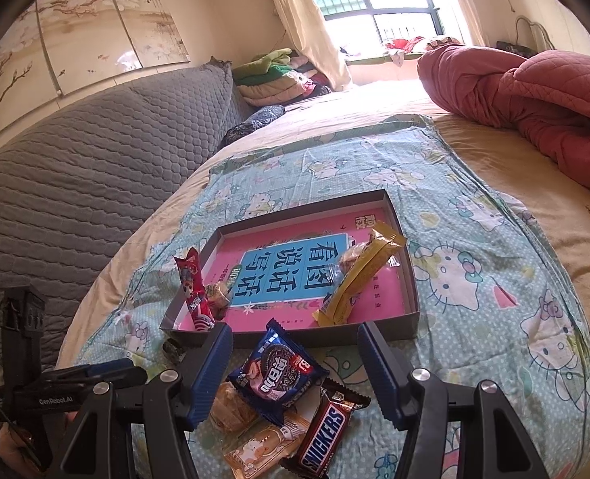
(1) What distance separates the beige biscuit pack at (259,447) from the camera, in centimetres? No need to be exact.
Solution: Roughly 14 centimetres.
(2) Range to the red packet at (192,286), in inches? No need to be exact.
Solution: Roughly 11 inches.
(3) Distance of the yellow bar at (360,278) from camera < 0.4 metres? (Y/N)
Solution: Y.
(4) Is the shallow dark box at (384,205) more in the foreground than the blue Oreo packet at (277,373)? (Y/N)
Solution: N.
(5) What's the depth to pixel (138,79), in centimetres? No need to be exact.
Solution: Roughly 89 centimetres.
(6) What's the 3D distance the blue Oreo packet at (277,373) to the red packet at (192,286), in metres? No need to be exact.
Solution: Roughly 0.15 metres.
